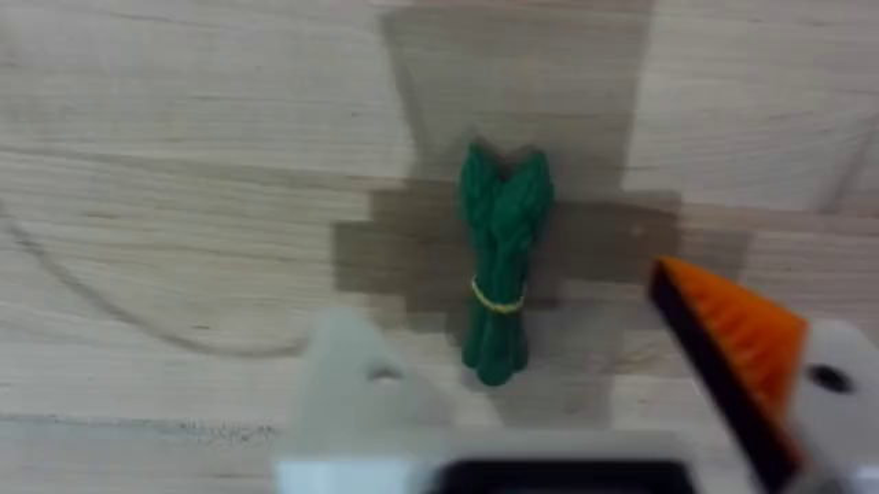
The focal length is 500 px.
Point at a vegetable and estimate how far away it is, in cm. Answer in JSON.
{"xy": [500, 264], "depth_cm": 17.7}
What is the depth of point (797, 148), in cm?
18.3
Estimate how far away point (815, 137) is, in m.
0.181
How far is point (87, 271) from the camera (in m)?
0.201
